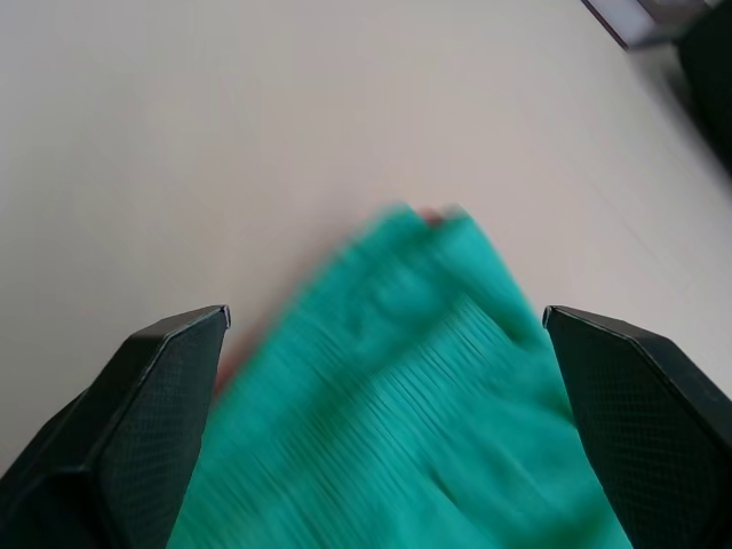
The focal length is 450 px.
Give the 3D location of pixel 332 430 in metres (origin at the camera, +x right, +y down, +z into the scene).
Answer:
(-0.011, 0.048, 0.136)

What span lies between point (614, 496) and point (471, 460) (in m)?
0.08

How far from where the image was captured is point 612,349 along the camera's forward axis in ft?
0.25

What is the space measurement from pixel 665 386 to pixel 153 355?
0.07m

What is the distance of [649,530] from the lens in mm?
68

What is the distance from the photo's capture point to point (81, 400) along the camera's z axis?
0.197ft

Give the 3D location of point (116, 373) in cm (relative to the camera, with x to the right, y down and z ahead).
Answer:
(-3.7, 1.5, 6.5)

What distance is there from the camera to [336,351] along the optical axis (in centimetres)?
15.4

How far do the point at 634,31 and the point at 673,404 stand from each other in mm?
593

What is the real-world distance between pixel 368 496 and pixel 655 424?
0.284 ft

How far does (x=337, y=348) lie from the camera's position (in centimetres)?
15.5

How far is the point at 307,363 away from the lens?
0.490 feet

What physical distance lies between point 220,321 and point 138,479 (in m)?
0.04

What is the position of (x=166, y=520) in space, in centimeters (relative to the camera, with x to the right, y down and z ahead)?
(-3.2, 3.9, 7.0)

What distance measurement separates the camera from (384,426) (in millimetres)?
139

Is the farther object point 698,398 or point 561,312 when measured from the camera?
point 561,312

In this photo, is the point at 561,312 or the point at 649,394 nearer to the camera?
the point at 649,394

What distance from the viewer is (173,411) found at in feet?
0.23

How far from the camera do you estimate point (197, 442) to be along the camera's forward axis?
0.09m
